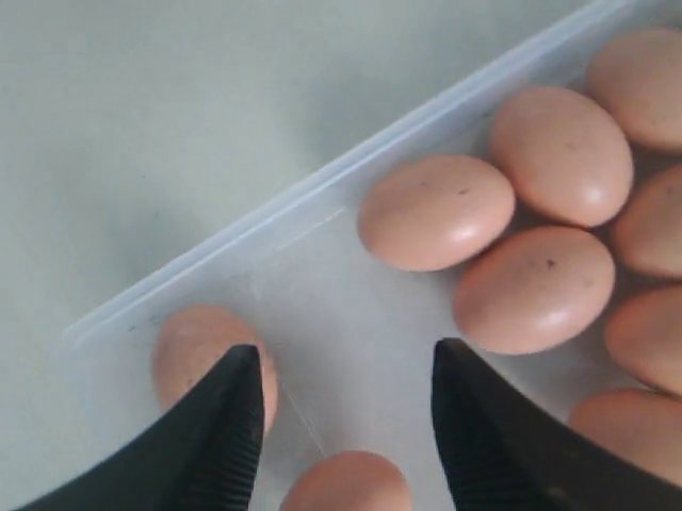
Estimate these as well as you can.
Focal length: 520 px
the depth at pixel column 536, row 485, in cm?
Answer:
I'd estimate 6.6 cm.
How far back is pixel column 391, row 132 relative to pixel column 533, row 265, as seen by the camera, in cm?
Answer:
Pixel column 391, row 132 sits 5.0 cm further back.
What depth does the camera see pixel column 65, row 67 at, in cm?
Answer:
24.2 cm, roughly.
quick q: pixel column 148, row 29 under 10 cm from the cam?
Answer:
No
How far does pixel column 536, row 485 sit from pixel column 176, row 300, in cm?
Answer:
I'd say 19.4 cm.
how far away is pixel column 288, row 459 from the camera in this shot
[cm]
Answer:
22.7 cm or so.
